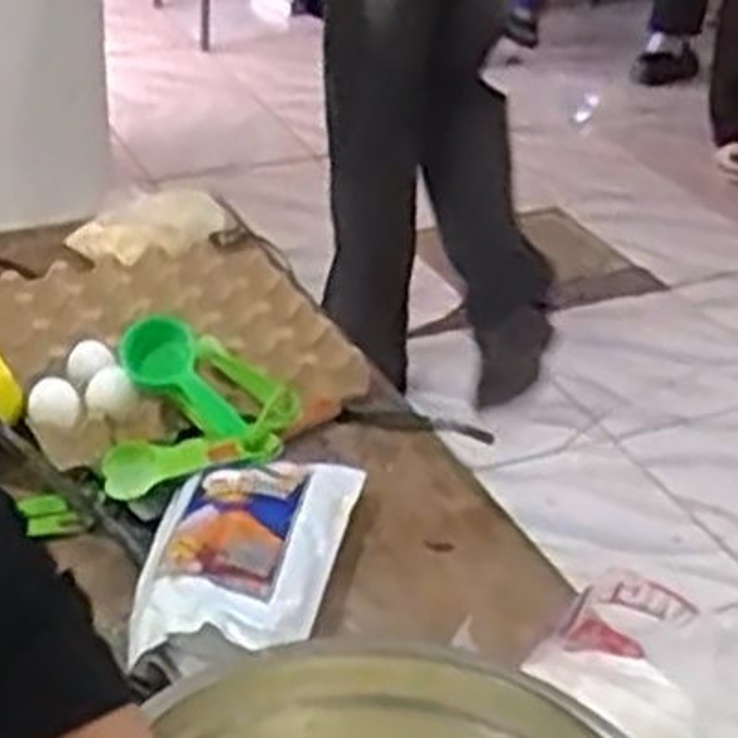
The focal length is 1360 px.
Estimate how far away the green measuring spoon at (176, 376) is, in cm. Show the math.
Edges: (147, 315), (219, 438)
True size parallel to the image plane ~ 11.4 cm
Size in the image = sqrt((219 - 147)**2 + (438 - 315)**2) = 143 px
Distance from the camera = focal length * true size / size in the image = 1360 * 11.4 / 143 = 108.4 cm
